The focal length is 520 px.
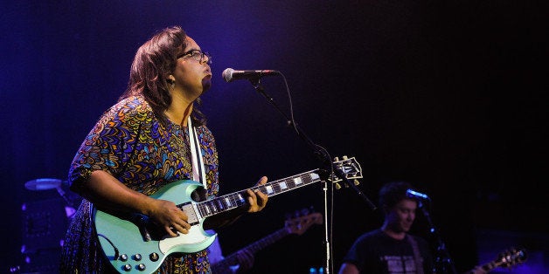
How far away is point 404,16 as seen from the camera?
703cm

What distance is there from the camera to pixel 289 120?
125 inches

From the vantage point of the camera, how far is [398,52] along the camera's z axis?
7316mm

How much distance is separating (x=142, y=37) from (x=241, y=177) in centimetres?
236

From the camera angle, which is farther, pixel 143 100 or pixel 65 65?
pixel 65 65

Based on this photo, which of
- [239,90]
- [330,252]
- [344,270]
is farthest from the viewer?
[239,90]

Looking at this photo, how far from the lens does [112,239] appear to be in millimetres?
2639

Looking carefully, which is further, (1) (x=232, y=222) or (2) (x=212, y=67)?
(2) (x=212, y=67)

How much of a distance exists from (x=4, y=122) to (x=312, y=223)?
4.12 meters

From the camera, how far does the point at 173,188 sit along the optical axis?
115 inches

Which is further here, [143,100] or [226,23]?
[226,23]

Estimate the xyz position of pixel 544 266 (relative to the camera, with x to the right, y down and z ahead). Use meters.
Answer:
(4.09, 1.97, 7.88)

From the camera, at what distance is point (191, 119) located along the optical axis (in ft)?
11.5

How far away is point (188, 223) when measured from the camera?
2787mm

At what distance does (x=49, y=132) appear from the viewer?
253 inches

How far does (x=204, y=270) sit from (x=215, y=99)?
432 cm

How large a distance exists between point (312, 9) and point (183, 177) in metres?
4.39

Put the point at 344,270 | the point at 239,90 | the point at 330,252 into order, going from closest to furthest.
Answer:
the point at 330,252 → the point at 344,270 → the point at 239,90

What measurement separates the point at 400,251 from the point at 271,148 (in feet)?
7.75

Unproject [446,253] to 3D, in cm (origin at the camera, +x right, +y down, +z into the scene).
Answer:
(182, 124, 552)

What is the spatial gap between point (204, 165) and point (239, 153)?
4.00m

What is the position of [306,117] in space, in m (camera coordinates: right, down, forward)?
(0.47, -0.29, 7.57)

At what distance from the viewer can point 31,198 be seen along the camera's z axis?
21.2ft
